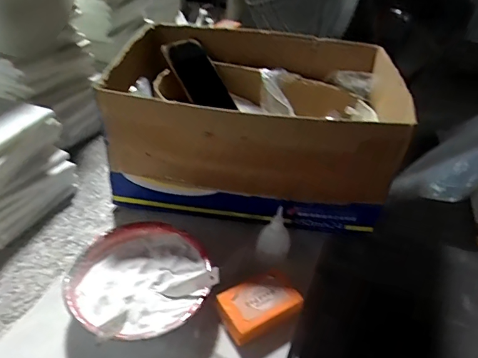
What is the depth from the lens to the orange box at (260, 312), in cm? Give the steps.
Opposite edges: (225, 329), (297, 290)
True size parallel to the image plane ≈ 10.1 cm
Size in the image = sqrt((297 - 225)^2 + (329 - 290)^2) = 82 px
Focal length ≈ 400 px
Distance from the camera = focal length * true size / size in the image = 400 * 10.1 / 82 = 49.3 cm
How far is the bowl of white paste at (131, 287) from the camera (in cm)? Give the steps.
Opposite edges: (62, 280), (218, 280)
True size parallel to the image plane ≈ 19.5 cm
Size in the image = 218 - 62 = 156 px
Distance from the camera = focal length * true size / size in the image = 400 * 19.5 / 156 = 50.0 cm
